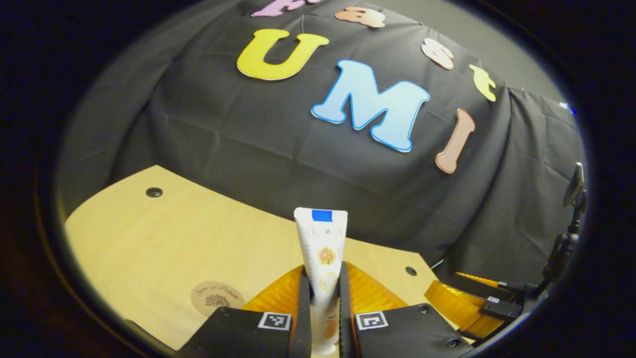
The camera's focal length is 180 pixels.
Need the camera-distance difference: the point at (418, 220) minus the round brown coaster located at (217, 298). Round it. It's 55 cm deeper.
Need the camera-distance difference: the point at (422, 245) minus the point at (348, 152). Round it. It's 14 cm deeper.
Need the camera-distance difference: the point at (397, 224) minus the white toothpaste tube located at (322, 252). Round it. It's 66 cm deeper.
Need the camera-distance difference: the point at (461, 250) minus the point at (447, 99). Round it. It's 10 cm deeper.
From the camera, how far is the point at (387, 181)? Round it. Its depth is about 71 cm.
How much is the distance from the round brown coaster located at (217, 298) to the point at (387, 181)? Round it. Just about 73 cm.
Measure how far the white toothpaste tube located at (322, 252) and the point at (461, 250) are from each other. Round it. approx 113 cm
